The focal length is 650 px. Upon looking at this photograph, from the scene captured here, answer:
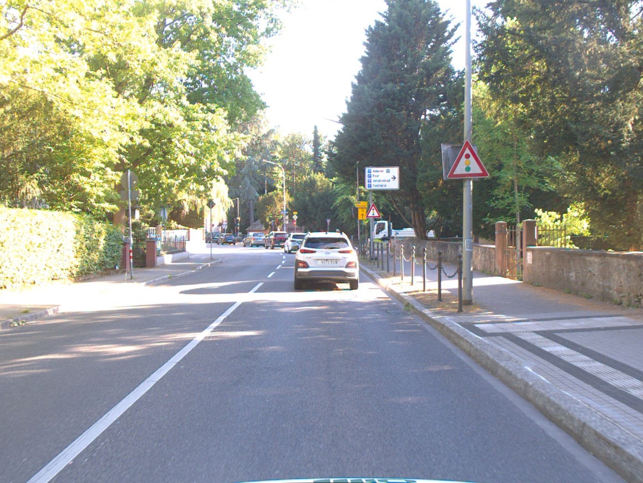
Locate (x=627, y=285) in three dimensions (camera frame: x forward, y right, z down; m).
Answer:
(11.63, 5.52, 0.75)

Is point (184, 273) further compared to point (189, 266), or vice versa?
point (189, 266)

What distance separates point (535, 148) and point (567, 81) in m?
3.16

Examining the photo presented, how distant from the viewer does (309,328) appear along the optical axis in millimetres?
10571

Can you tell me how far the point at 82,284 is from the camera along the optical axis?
19621 mm

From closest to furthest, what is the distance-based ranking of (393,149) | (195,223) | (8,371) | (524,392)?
(524,392) < (8,371) < (393,149) < (195,223)

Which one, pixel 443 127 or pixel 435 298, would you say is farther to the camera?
pixel 443 127

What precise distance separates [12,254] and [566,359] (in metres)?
13.3

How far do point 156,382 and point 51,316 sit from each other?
7515mm

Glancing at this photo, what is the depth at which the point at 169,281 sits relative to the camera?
73.7 ft

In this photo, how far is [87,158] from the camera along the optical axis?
22384mm

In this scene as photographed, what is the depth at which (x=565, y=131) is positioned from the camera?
49.6 feet

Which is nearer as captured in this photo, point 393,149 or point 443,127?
point 443,127

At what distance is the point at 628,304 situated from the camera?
11521mm

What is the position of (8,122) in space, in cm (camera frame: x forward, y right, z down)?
(2107, -1011, -367)

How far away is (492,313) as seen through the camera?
11.3 meters

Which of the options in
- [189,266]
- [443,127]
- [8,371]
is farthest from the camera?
[443,127]

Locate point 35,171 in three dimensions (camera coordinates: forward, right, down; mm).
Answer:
(21659, -9489, -2207)

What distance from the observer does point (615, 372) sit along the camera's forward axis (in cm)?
638

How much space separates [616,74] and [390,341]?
7.70 meters

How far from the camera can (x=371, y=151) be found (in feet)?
133

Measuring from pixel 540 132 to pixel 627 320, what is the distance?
7463mm

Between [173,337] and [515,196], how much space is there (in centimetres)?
1994
